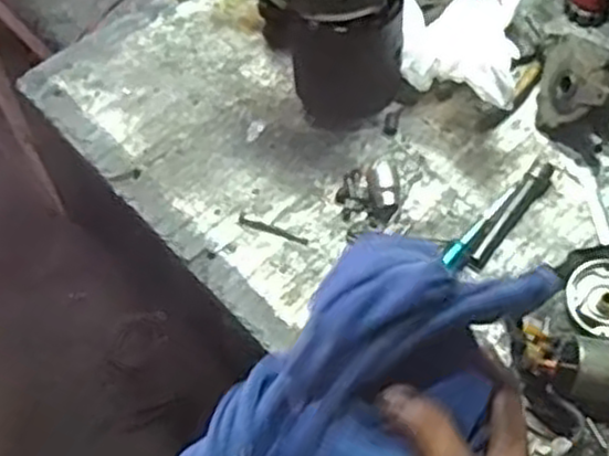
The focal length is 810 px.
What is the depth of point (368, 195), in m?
0.764
